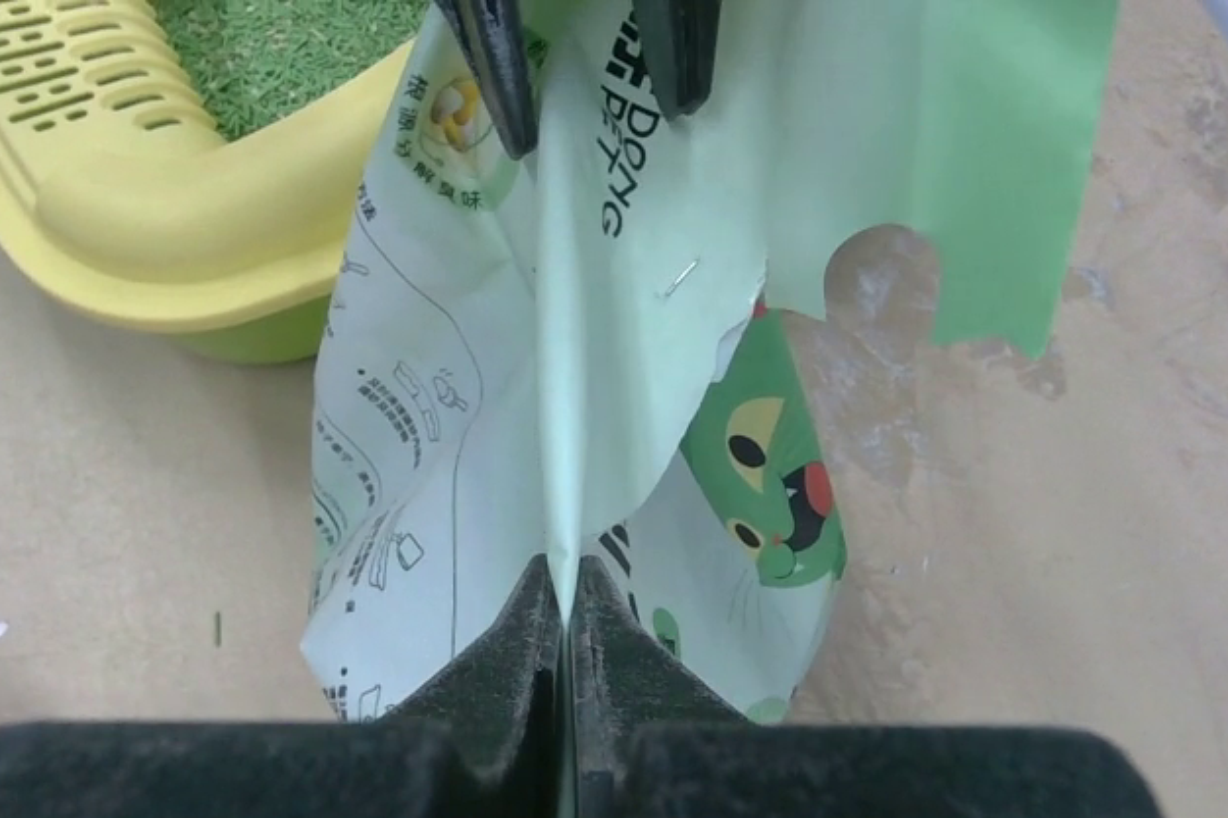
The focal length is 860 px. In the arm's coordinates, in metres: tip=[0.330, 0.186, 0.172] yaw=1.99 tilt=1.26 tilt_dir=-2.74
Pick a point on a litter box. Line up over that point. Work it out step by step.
Litter box: at (169, 224)
Where the gripper would land: (565, 571)
Error right in the picture ≈ -0.110 m
Error up in the picture ≈ 0.117 m
Picture right, in the arm's axes = (cos(yaw), sin(yaw)) = (cos(1.99), sin(1.99)) = (-0.407, 0.913)
Picture up, in the arm's axes = (-sin(yaw), cos(yaw)) = (-0.913, -0.407)
Move = error right × picture right + error up × picture up = -0.110 × (-0.407, 0.913) + 0.117 × (-0.913, -0.407) = (-0.062, -0.148) m
Goal = tip + move = (0.330, 0.186) + (-0.062, -0.148) = (0.268, 0.038) m
Distance to move = √((-0.062)² + (-0.148)²) = 0.160 m
Lined up before moving (within 0.02 m)? 0.160 ≥ 0.02, so no
